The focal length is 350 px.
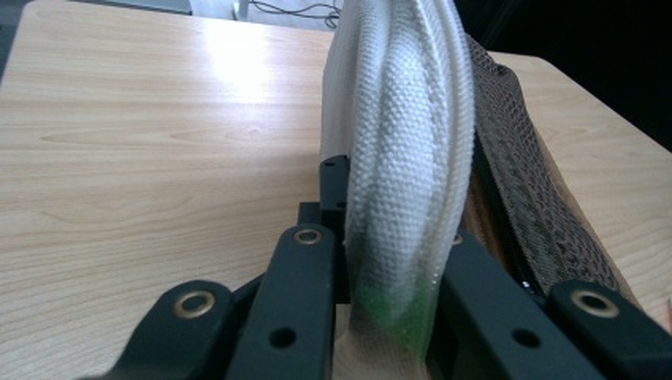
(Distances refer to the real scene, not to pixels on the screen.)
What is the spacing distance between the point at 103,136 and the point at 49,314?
0.410 ft

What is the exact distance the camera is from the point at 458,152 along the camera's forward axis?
2.71 inches

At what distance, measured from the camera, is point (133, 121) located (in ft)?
0.83

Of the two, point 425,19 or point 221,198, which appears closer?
point 425,19

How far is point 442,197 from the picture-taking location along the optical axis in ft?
0.23

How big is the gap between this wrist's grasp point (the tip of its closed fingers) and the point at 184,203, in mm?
151

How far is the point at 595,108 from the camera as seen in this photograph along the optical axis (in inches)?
22.44

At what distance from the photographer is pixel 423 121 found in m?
0.07

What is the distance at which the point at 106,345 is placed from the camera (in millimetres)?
156

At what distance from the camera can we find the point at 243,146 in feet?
0.88

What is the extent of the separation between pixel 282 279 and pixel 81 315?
152 millimetres

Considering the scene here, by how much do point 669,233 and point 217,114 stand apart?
478mm

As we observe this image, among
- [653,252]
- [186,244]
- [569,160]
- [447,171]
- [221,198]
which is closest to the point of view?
[447,171]

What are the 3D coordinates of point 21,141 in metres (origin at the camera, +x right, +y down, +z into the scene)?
(-0.197, -0.031, 0.214)

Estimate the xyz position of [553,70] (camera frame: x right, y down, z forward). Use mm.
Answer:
(411, -226, 644)

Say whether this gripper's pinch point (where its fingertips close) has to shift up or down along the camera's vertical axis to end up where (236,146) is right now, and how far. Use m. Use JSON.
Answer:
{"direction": "up", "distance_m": 0.029}

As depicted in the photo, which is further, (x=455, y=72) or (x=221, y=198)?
(x=221, y=198)

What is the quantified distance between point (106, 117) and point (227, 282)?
0.16 metres

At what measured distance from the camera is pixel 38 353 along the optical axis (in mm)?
147

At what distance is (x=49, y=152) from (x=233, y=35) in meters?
0.23

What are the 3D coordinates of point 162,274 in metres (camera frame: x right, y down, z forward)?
(-0.094, 0.046, 0.185)

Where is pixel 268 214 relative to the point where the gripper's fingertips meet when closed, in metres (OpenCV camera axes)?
(-0.050, 0.021, 0.124)

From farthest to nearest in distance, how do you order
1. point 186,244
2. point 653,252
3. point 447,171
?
point 653,252 > point 186,244 > point 447,171

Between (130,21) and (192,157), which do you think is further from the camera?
(130,21)

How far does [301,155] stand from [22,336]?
0.636 ft

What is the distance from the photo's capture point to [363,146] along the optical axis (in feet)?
0.23

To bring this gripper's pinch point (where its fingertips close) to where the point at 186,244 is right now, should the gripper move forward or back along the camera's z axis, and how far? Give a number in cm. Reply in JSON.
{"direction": "forward", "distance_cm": 9.2}
